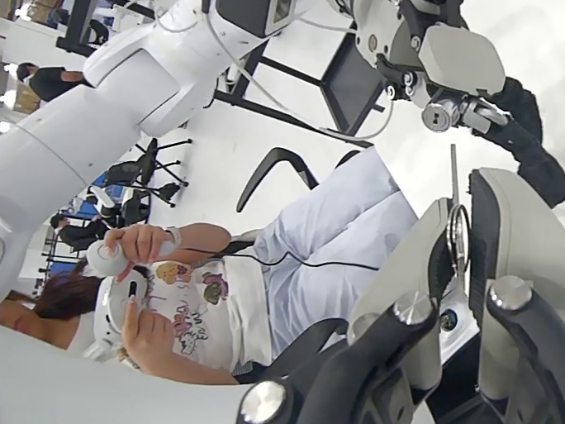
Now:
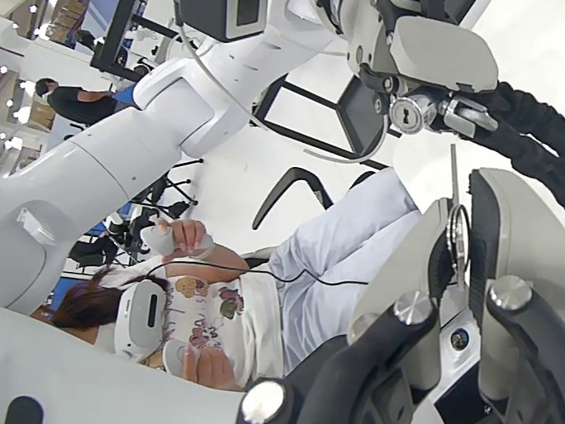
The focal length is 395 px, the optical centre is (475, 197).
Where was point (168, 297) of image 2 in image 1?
[148, 284]
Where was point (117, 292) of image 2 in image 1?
[96, 280]
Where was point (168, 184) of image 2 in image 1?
[158, 166]
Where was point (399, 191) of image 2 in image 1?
[382, 171]
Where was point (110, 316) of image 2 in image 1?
[90, 305]
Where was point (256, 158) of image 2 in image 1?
[242, 137]
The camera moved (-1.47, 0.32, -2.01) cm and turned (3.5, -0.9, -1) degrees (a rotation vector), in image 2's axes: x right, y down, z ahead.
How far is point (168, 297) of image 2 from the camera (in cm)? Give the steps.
In image 1: (148, 284)
Lens distortion: too large to triangulate
Depth by eye ≈ 78.5 cm
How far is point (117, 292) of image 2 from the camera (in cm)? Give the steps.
In image 1: (96, 280)
Lens distortion: too large to triangulate
Depth by eye ≈ 75.6 cm
